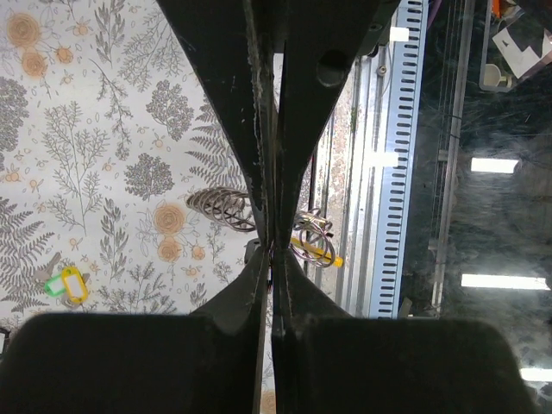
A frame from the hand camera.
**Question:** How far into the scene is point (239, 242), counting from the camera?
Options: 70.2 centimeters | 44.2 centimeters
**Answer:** 44.2 centimeters

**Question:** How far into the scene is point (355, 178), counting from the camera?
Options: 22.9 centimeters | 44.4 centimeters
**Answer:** 44.4 centimeters

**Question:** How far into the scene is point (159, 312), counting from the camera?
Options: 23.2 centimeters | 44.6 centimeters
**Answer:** 44.6 centimeters

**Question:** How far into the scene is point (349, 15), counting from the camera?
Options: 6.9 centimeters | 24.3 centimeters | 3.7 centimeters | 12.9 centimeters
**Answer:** 6.9 centimeters

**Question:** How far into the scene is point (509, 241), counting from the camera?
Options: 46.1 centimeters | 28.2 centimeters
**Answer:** 46.1 centimeters

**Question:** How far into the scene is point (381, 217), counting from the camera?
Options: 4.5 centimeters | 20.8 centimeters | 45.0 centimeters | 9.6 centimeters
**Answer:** 45.0 centimeters

